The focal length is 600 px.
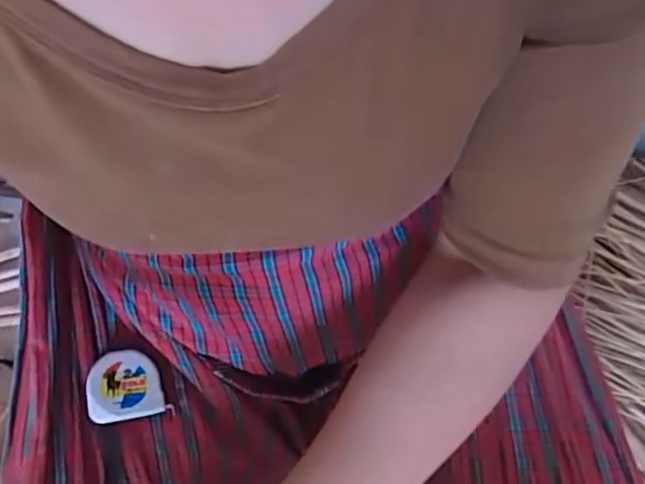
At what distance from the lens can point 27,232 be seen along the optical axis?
0.453 m

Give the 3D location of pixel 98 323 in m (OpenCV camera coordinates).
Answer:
(-0.176, 0.064, 0.468)

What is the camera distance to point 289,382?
0.459 metres

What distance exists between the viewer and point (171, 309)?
438mm

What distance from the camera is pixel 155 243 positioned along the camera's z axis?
0.964ft

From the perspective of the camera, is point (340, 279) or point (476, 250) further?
point (340, 279)

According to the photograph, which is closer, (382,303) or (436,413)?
(436,413)

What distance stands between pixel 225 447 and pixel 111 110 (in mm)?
318

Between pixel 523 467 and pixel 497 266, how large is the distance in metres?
0.182

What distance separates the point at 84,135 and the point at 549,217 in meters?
0.221

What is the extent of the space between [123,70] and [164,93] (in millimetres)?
17

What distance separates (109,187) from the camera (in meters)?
0.265

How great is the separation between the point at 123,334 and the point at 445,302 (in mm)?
263

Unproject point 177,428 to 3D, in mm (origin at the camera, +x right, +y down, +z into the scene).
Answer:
(-110, 142, 454)

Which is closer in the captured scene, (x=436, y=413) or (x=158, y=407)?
(x=436, y=413)

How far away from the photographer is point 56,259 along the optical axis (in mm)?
460

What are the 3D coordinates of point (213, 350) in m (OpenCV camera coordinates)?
(-0.083, 0.082, 0.454)

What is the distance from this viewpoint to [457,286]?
34.6 cm

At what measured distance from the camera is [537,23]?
0.231m

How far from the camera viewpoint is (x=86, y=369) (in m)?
0.455

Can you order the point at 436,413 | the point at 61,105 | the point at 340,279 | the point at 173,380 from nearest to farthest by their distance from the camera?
the point at 61,105 → the point at 436,413 → the point at 340,279 → the point at 173,380

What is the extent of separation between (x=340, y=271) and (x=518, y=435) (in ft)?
0.582

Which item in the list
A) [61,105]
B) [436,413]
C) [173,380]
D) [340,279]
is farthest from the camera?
[173,380]
